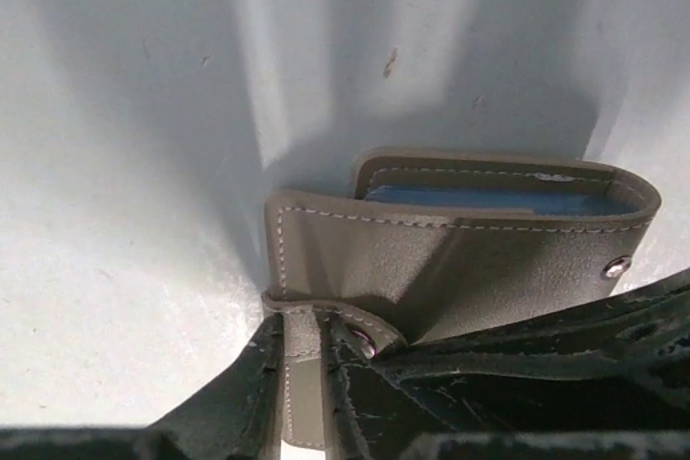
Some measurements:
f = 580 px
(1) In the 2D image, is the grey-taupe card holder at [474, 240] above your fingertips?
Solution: Yes.
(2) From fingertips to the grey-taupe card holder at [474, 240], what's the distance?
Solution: 4.9 cm.
